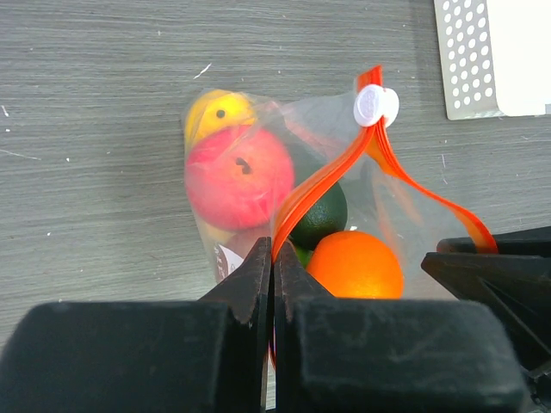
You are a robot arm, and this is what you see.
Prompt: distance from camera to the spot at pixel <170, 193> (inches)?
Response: 13.5 in.

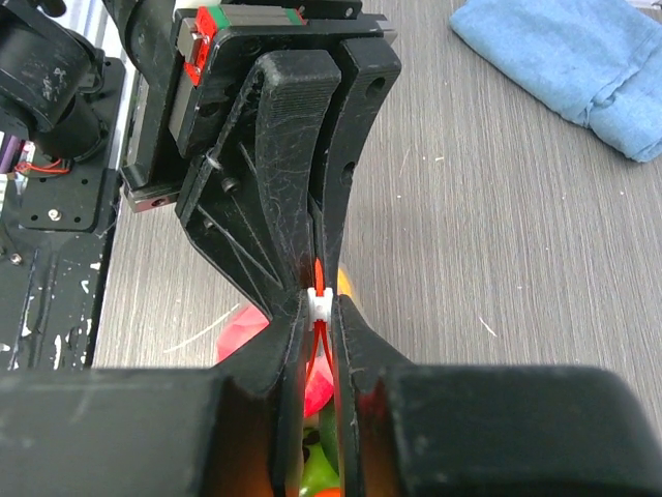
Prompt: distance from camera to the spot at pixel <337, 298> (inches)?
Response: 5.4 in.

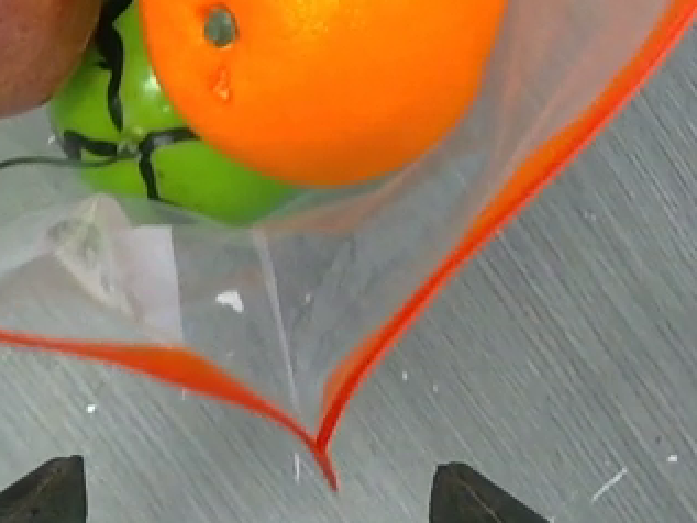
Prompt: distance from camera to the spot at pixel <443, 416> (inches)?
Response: 12.2 in.

